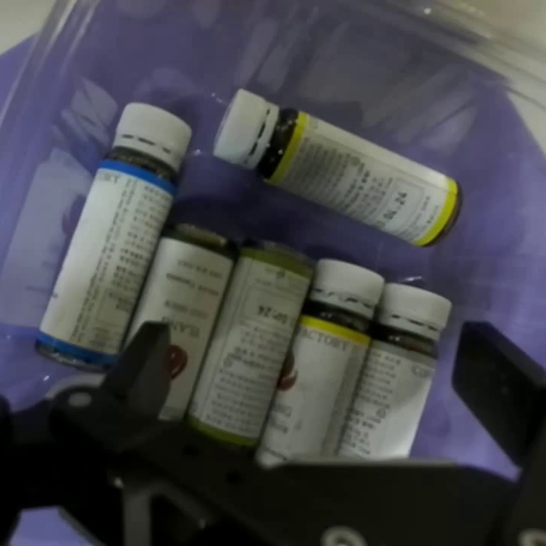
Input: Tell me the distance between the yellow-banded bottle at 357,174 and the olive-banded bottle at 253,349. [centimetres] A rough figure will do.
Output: about 6 cm
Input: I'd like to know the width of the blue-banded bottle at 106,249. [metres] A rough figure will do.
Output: about 0.02 m
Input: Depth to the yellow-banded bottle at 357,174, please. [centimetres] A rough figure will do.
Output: about 17 cm
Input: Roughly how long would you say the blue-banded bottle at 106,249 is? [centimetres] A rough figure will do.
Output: about 8 cm
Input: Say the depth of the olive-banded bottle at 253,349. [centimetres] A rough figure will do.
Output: about 16 cm
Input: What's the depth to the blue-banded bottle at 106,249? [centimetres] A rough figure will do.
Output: about 16 cm
